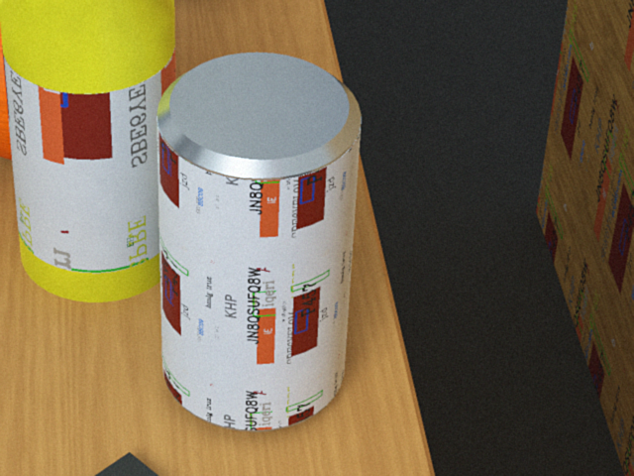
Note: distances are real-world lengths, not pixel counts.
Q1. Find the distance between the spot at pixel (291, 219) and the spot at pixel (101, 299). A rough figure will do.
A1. About 14cm.

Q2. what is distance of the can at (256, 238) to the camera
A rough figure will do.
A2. About 59cm.

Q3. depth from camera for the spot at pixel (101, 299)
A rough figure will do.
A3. About 70cm.

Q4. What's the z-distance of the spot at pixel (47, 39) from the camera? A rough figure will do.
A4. About 63cm.

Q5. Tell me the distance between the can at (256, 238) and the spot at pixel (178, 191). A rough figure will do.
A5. About 3cm.

